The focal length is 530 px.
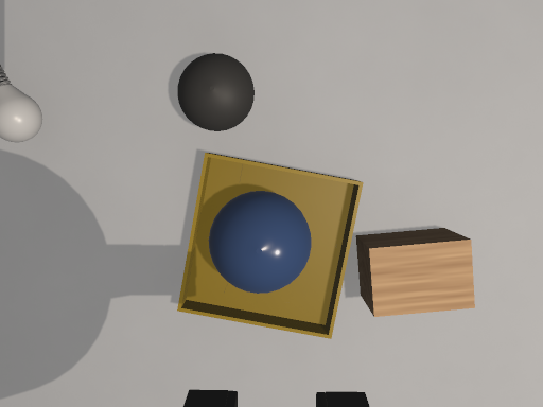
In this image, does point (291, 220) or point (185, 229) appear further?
point (185, 229)

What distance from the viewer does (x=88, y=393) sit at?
1.103ft

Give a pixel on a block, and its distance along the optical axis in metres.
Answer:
(416, 271), 0.284 metres

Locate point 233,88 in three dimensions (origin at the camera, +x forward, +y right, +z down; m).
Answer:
(0.279, -0.020, -0.060)

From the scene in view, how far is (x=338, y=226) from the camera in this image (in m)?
0.323

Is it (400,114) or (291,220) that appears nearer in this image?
(291,220)

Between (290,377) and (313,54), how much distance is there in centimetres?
20.0

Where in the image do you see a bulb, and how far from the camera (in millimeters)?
[17,112], 293 millimeters

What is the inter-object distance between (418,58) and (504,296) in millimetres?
156

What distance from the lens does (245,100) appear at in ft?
0.937

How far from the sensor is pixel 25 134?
0.984ft

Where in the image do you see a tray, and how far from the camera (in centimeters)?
(322, 268), 32.6 centimeters

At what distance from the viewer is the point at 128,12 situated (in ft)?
1.029

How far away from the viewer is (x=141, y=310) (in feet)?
1.086

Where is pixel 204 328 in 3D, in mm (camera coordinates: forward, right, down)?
(332, -42, 78)

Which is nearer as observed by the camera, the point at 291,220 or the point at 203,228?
the point at 291,220

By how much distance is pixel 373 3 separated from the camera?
0.313 metres

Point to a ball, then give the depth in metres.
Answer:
(260,242), 0.267 metres

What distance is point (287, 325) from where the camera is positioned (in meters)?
0.314

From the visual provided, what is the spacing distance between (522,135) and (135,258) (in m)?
0.248

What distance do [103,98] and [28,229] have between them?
93 mm
